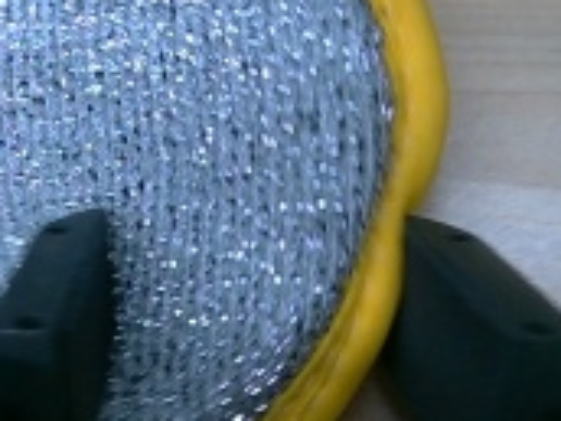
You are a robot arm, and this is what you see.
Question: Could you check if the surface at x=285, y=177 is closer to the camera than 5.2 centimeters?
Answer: no

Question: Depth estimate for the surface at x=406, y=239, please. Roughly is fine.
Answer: approximately 9 centimeters

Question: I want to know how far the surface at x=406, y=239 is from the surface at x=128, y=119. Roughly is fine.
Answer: approximately 4 centimeters

